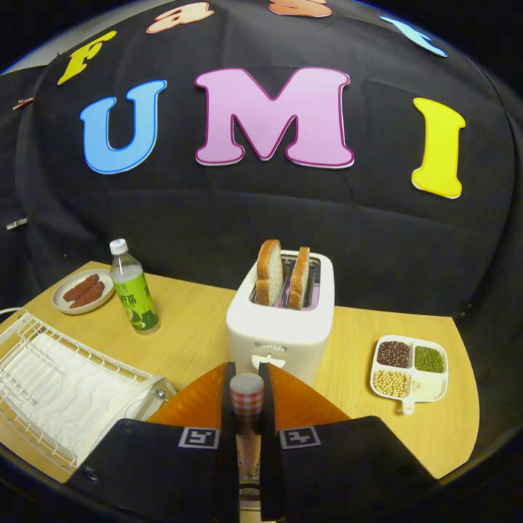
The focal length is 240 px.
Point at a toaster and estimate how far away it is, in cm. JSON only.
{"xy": [277, 335], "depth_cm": 24.0}
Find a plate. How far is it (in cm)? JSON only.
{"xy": [74, 280], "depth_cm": 58.8}
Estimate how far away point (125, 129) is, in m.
0.46
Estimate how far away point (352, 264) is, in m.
0.56
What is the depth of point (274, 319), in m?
0.26
